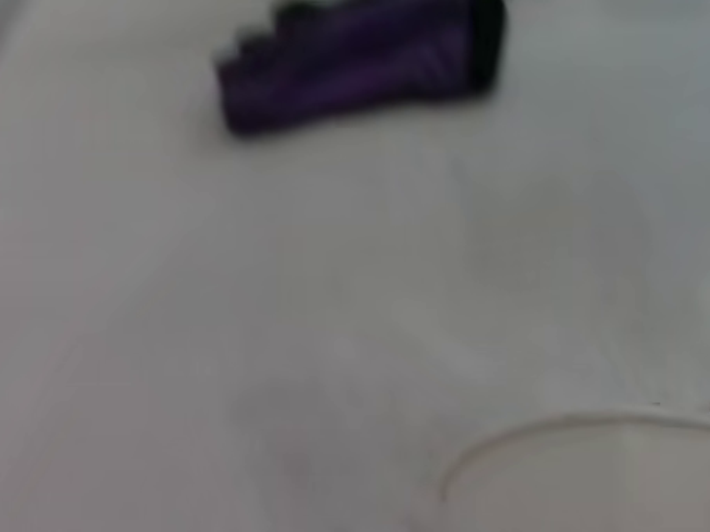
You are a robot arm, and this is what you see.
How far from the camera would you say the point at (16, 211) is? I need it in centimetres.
It's 48.0 centimeters away.
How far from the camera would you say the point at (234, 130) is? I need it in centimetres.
It's 47.2 centimeters away.
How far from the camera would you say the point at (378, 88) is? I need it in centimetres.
It's 45.2 centimeters away.
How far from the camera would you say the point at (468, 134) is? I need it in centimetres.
It's 43.3 centimeters away.
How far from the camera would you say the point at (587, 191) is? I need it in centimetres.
It's 38.9 centimeters away.
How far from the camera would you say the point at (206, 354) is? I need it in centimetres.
It's 37.7 centimeters away.
